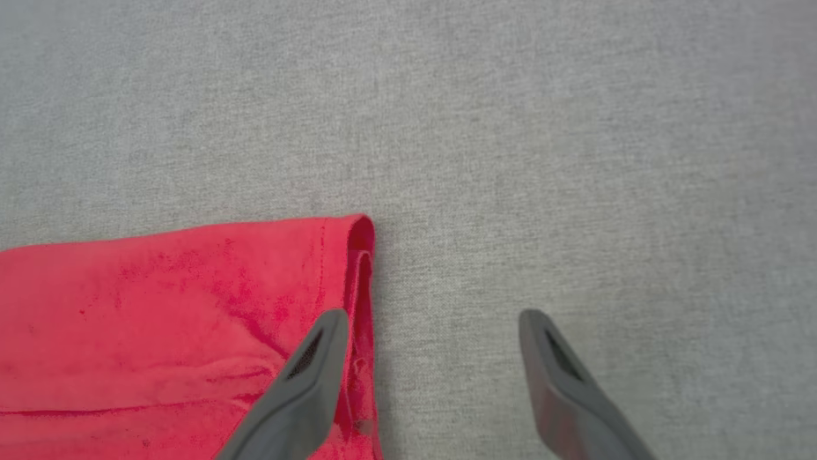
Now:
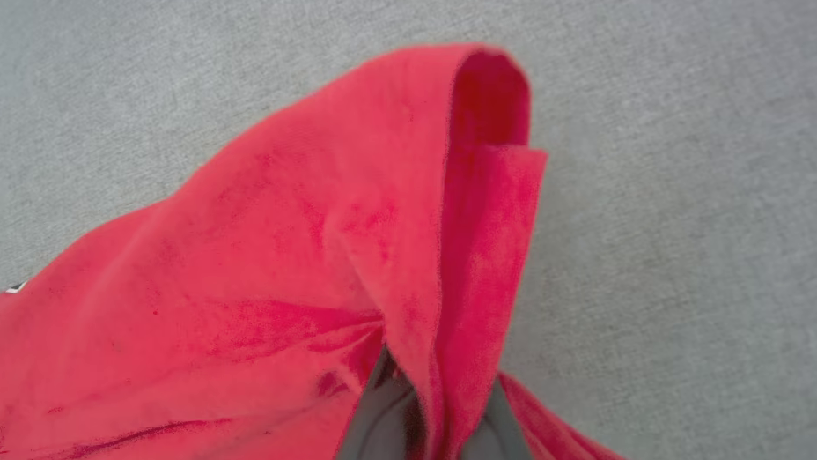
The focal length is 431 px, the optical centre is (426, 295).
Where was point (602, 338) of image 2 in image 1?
[788, 426]
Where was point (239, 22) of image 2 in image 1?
[458, 31]
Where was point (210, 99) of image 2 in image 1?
[415, 97]
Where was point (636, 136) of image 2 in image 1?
out of view
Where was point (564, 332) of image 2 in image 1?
[751, 412]
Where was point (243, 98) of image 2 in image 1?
[451, 104]
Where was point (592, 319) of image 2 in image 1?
[781, 405]
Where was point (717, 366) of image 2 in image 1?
out of view
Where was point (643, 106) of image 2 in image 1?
out of view
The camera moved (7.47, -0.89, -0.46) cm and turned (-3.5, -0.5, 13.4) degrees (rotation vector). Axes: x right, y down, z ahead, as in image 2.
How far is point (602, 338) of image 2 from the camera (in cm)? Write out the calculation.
In image 1: (788, 426)
Lens distortion: too large to triangulate
Depth ≈ 15.5 cm
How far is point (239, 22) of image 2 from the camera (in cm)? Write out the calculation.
In image 1: (458, 31)
Lens distortion: small
With the camera's turn undone = (458, 31) rotated by (3.5, 0.5, -13.4) degrees = (395, -7)
Shift in x = 395 - 239 = 156 px
Pixels from centre = 395 - 426 = -31 px
Depth = (focal length × move right - pixels from centre × move ahead) / shift = (431 × 7.47 - (-31) × (-0.46)) / 156 = (3219.57 - 14.26) / 156 = 3205.31 / 156 = 20.5 cm
